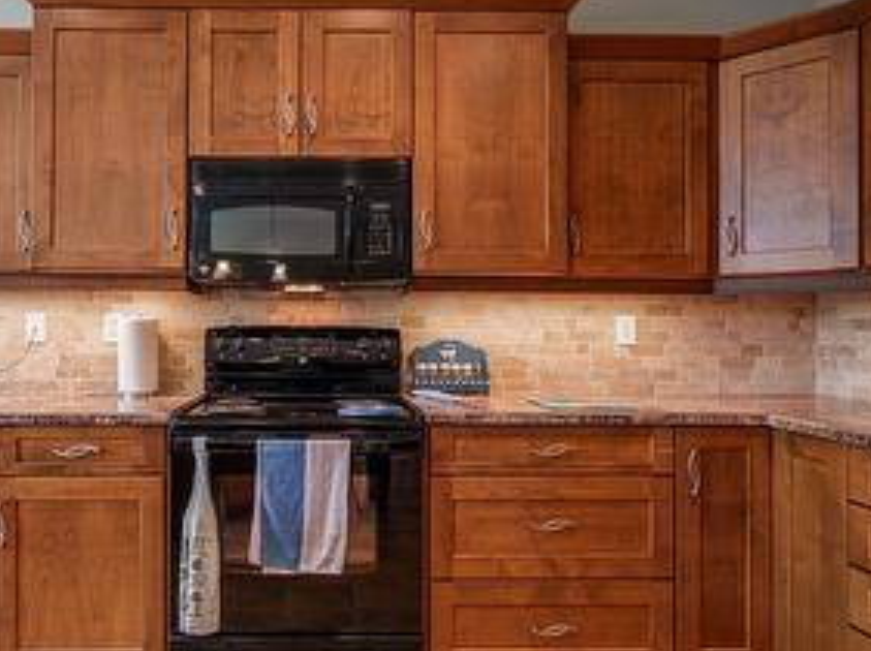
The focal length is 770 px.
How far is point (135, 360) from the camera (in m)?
2.812
